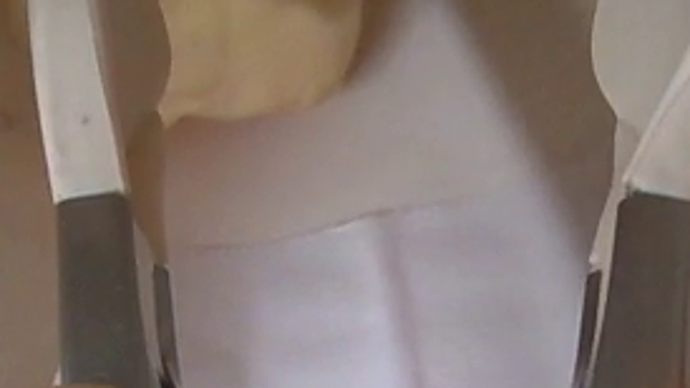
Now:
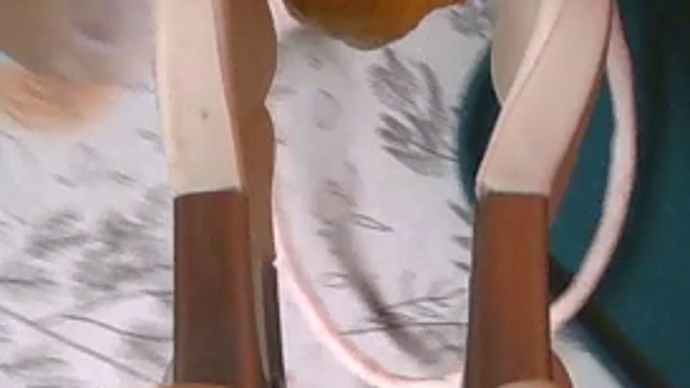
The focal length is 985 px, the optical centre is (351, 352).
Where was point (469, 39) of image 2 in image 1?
out of view
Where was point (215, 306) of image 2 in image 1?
moved
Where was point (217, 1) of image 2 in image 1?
moved
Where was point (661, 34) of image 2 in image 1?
out of view
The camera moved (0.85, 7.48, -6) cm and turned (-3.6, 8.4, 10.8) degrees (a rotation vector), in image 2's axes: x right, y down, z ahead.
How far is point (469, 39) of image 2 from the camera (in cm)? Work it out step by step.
Match in image 1: out of view, so can't triangulate
Depth ≈ 23.2 cm
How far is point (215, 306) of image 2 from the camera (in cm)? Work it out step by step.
Match in image 1: it moved, so can't triangulate
Depth ≈ 8.0 cm
